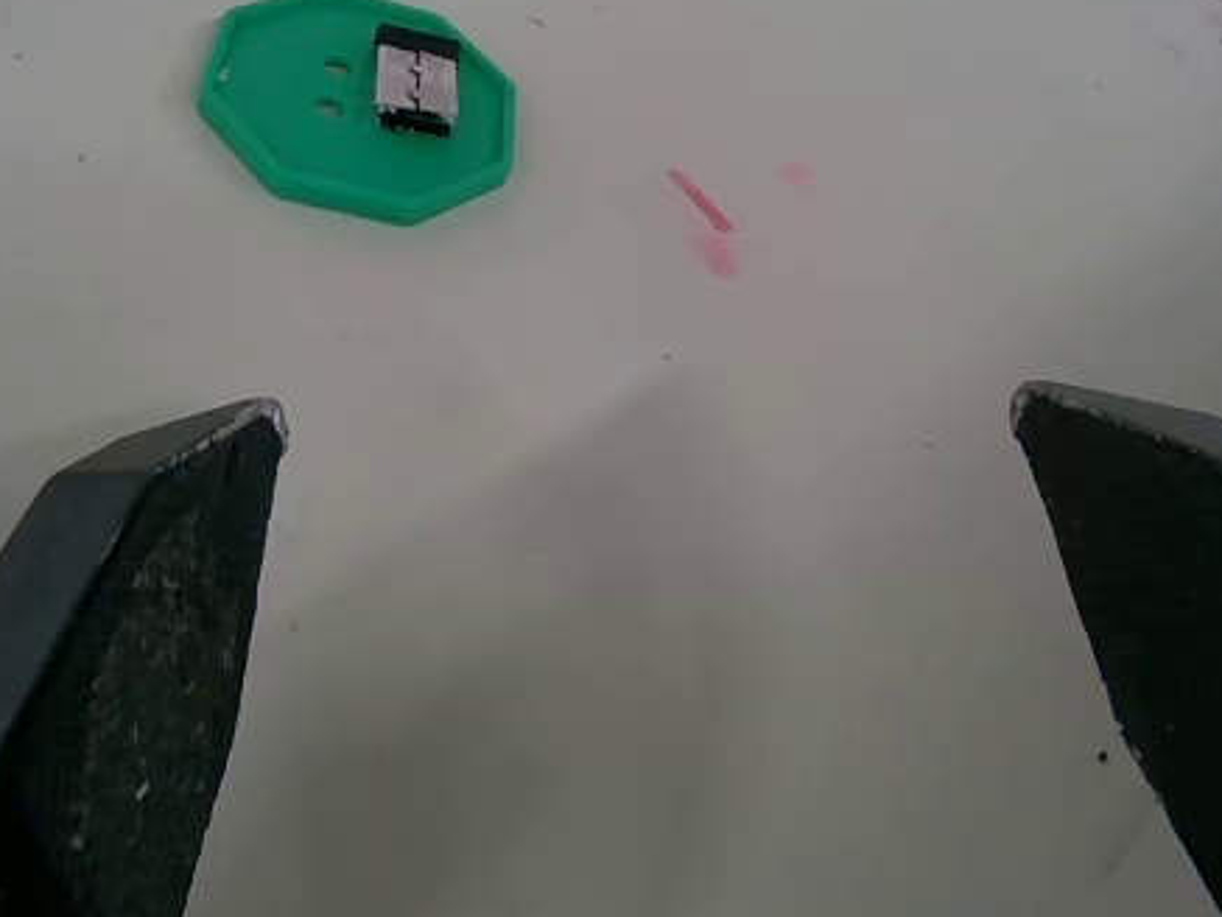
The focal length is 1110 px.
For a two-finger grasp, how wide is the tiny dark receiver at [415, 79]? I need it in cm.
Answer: 1.2
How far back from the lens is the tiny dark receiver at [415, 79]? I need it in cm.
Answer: 15.9
